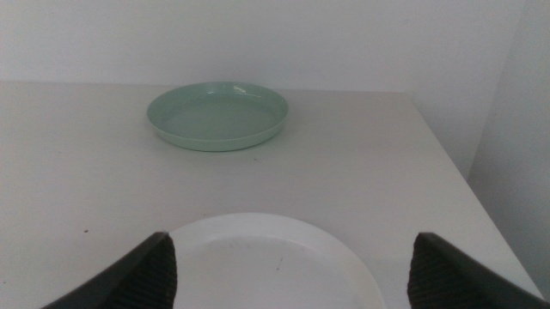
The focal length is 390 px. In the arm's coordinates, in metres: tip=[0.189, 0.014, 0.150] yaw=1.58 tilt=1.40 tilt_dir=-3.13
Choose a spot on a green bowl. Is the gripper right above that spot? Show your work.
Green bowl: pixel (217, 115)
Going straight down, the gripper lands: below the picture
Error right in the picture ≈ -0.087 m
Error up in the picture ≈ 0.415 m
Picture right, in the arm's axes = (cos(yaw), sin(yaw)) = (cos(1.58), sin(1.58)) = (-0.009, 1.000)
Picture up, in the arm's axes = (-sin(yaw), cos(yaw)) = (-1.000, -0.009)
Move = error right × picture right + error up × picture up = -0.087 × (-0.009, 1.000) + 0.415 × (-1.000, -0.009) = (-0.414, -0.091) m
Target = tip + move = (0.189, 0.014) + (-0.414, -0.091) = (-0.225, -0.077) m
Length of the move = √((-0.414)² + (-0.091)²) = 0.424 m
Lined up (within 0.02 m)? 0.424 ≥ 0.02, so no
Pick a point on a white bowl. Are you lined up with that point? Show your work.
White bowl: pixel (275, 263)
Going straight down, the gripper lands: below the picture
Error right in the picture ≈ -0.005 m
Error up in the picture ≈ 0.146 m
Picture right, in the arm's axes = (cos(yaw), sin(yaw)) = (cos(1.58), sin(1.58)) = (-0.009, 1.000)
Picture up, in the arm's axes = (-sin(yaw), cos(yaw)) = (-1.000, -0.009)
Move = error right × picture right + error up × picture up = -0.005 × (-0.009, 1.000) + 0.146 × (-1.000, -0.009) = (-0.146, -0.006) m
Target = tip + move = (0.189, 0.014) + (-0.146, -0.006) = (0.043, 0.008) m
Length of the move = √((-0.146)² + (-0.006)²) = 0.146 m
Lined up (within 0.02 m)? 0.146 ≥ 0.02, so no
